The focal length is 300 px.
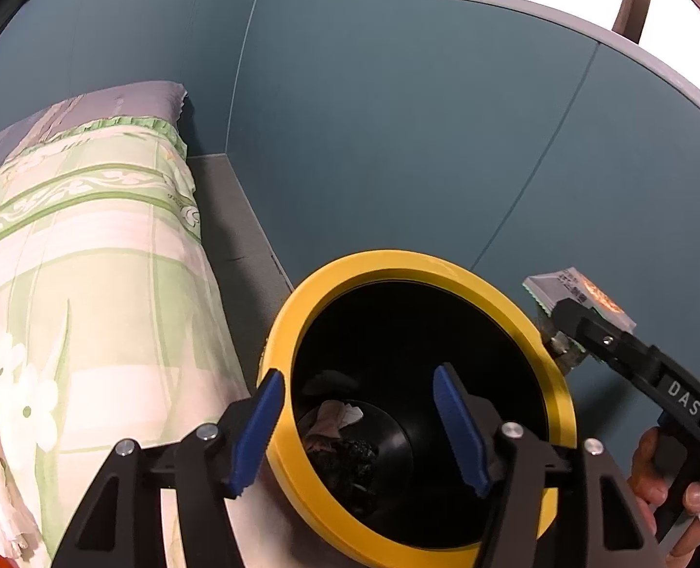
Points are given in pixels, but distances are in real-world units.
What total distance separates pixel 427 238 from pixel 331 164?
0.309 m

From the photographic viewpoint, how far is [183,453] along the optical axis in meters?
0.061

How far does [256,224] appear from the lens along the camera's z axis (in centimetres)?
111.5

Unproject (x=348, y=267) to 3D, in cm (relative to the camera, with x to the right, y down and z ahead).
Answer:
(-0.1, -1.4, 24.3)

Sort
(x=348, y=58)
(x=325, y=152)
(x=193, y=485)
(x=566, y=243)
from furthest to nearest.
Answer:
(x=325, y=152)
(x=348, y=58)
(x=566, y=243)
(x=193, y=485)

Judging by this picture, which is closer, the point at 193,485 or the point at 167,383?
the point at 193,485

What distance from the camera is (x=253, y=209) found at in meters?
1.158

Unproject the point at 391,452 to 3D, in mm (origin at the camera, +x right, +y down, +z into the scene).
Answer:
(59, 244, 382)

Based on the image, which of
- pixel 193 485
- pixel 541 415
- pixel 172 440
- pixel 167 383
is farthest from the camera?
pixel 541 415

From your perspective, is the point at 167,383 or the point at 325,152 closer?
the point at 167,383

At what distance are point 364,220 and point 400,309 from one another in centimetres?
30.9

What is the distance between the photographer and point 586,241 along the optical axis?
24.3 centimetres

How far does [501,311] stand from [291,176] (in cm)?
70.9

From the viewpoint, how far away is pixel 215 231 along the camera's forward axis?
1044mm

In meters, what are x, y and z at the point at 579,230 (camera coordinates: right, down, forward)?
(0.245, -0.061, 0.248)

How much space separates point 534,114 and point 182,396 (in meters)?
0.433

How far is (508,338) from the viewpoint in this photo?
0.272 meters

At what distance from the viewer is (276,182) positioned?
0.909 m

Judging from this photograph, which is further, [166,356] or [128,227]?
[128,227]

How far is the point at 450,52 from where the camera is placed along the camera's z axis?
315 mm

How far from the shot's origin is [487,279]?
36.8cm

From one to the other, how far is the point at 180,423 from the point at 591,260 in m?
0.394

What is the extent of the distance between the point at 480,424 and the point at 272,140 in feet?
3.321
